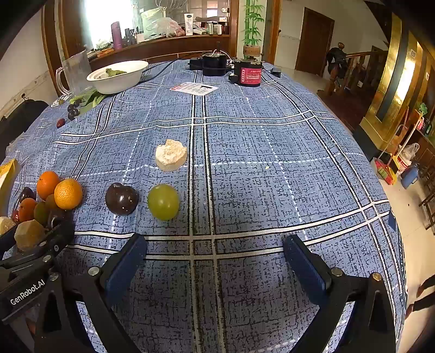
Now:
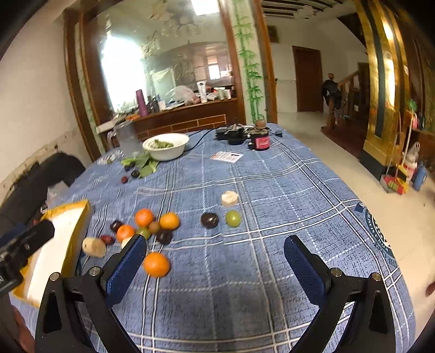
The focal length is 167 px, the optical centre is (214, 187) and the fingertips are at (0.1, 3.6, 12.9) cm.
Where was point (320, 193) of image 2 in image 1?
[340, 173]
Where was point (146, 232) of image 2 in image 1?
[43, 209]
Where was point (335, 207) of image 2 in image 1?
[363, 210]
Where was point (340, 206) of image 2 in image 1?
[370, 210]
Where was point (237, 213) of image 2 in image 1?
[174, 190]
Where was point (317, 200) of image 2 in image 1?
[334, 186]
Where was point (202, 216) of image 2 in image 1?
[109, 189]
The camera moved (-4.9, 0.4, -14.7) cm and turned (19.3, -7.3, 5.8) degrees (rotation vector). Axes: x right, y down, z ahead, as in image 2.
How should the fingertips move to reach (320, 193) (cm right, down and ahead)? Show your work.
Match in image 1: (340, 173)
Lens distortion: significant, but it mostly cancels in the depth
Without the rotation = (340, 173) rotated by (-19.3, 7.3, -5.8) degrees = (380, 216)
Disparity in x = 380 - 320 = 60 px
Pixels from centre = 380 - 214 = 166 px
Depth = (focal length * move right - pixels from centre * move ahead) / disparity = (167 * (-4.9) - 166 * (-14.7)) / 60 = (-818.3 - (-2440.2)) / 60 = 1621.9 / 60 = 27.0 cm
Right of the camera ≈ 20.1 cm
Down from the camera ≈ 1.1 cm
From the fingertips = (right, down, depth) - fingertips = (20.1, 1.1, 27.0) - (0.1, 3.6, 12.9) = (20.0, -2.5, 14.1) cm
Between the fingers? no
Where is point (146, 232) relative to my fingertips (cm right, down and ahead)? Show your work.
Match in image 1: (43, 209)
Lens distortion: too large to triangulate
Estimated depth ≈ 25.3 cm
Right of the camera ≈ -11.2 cm
Down from the camera ≈ 7.4 cm
From the fingertips = (right, down, depth) - fingertips = (-11.2, 7.4, 25.3) - (0.1, 3.6, 12.9) = (-11.3, 3.8, 12.4) cm
Between the fingers? no
